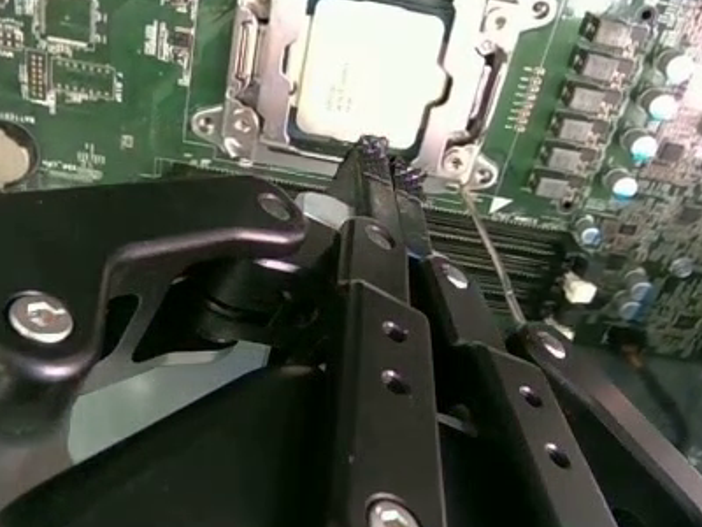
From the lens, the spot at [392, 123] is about 21.7 cm away.
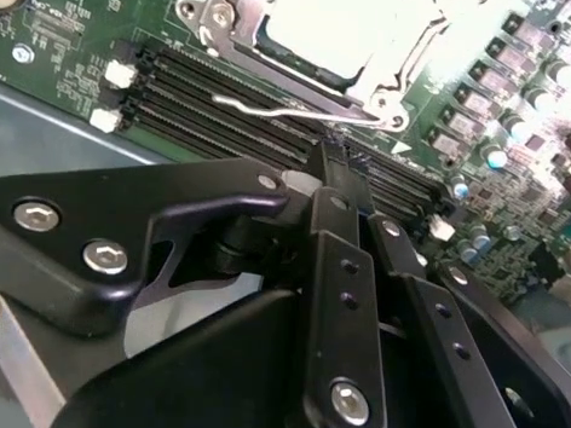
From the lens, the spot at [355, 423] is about 6.1 cm away.
